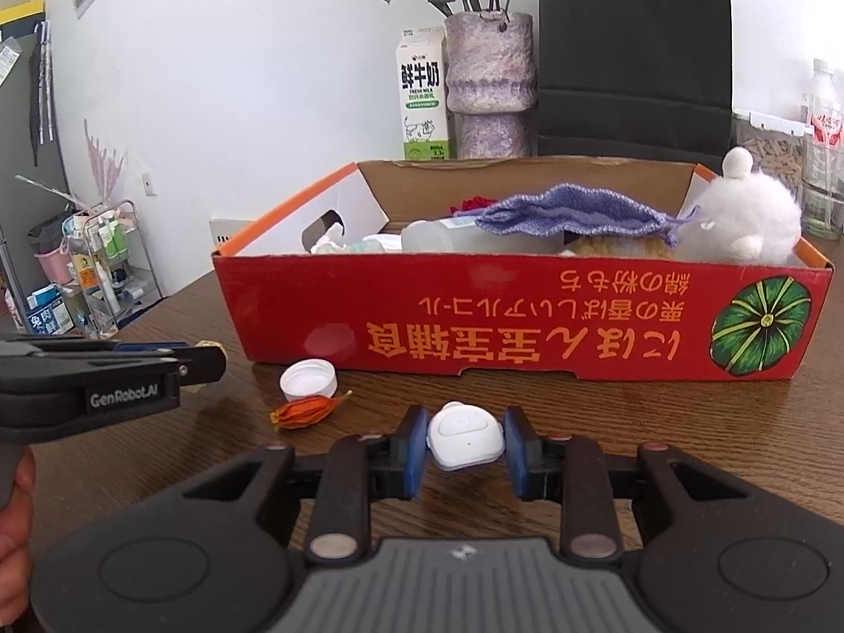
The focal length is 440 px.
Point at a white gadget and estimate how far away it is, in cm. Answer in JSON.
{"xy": [466, 436], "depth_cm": 13.2}
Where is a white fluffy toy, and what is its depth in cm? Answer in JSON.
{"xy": [746, 219], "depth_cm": 15.8}
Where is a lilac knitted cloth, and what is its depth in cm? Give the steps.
Location: (571, 208)
Opposite edges: (573, 232), (576, 184)
Span in the image = √((576 − 573)² + (232 − 184)²) = 48 px
Real span ≈ 2.1 cm
Distance = focal length × real span ÷ span in the image = 440 × 2.1 ÷ 48 = 19.2 cm
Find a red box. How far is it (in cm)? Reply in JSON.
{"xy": [595, 318], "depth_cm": 19.5}
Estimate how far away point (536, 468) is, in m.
0.095
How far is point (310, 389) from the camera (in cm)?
21.0
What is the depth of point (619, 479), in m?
0.088
